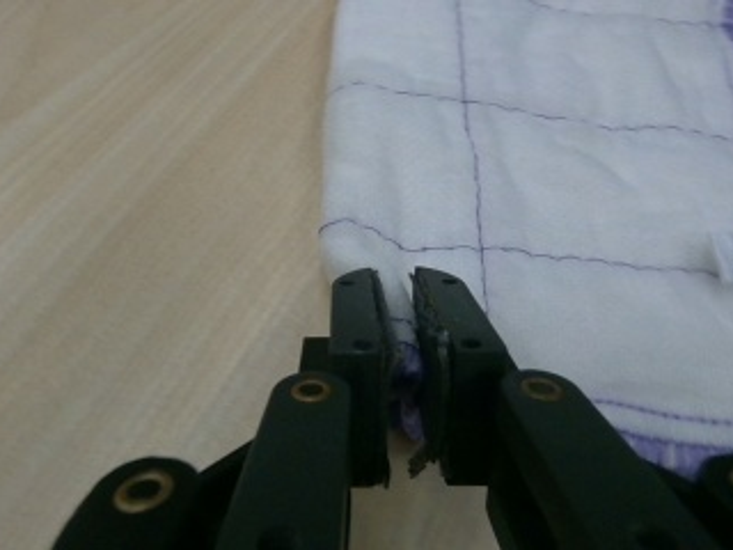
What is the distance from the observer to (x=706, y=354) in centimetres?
10.5

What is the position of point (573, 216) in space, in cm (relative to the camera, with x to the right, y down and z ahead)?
(5.3, -1.5, 12.8)

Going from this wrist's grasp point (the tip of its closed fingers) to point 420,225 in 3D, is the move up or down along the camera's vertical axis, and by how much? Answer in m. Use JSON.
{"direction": "up", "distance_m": 0.019}

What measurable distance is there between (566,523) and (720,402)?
68 mm

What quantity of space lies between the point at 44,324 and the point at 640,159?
162mm

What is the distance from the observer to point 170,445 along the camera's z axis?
0.104m

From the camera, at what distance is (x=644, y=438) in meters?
0.096

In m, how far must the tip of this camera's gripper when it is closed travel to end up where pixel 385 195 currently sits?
0.028

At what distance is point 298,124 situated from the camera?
0.467ft

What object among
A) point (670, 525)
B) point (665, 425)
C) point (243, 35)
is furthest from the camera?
point (243, 35)

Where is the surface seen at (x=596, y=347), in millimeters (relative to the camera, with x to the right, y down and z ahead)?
(48, 15, 105)

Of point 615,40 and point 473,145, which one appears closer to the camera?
point 473,145

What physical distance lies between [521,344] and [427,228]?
35mm

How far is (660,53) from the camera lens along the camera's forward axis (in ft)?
0.551

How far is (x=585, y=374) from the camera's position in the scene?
0.331ft

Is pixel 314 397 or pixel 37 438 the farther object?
pixel 37 438

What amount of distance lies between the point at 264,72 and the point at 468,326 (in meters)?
0.109

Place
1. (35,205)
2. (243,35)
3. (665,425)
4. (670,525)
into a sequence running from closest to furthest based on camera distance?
(670,525), (665,425), (35,205), (243,35)

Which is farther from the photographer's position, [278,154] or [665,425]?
[278,154]

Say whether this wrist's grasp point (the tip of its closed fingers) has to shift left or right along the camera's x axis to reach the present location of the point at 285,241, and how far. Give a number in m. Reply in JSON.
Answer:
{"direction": "left", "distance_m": 0.028}

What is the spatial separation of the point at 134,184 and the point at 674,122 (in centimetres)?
16.0

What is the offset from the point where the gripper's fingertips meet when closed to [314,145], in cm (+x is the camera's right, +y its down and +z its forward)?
(-2.1, -4.3, 2.1)

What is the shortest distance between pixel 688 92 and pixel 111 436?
193 millimetres

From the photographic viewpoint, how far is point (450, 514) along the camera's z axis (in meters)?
0.101

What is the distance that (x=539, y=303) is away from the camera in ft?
0.364

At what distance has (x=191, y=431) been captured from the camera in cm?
10.5

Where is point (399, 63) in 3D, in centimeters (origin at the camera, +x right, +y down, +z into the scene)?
(1.0, -6.6, 15.4)
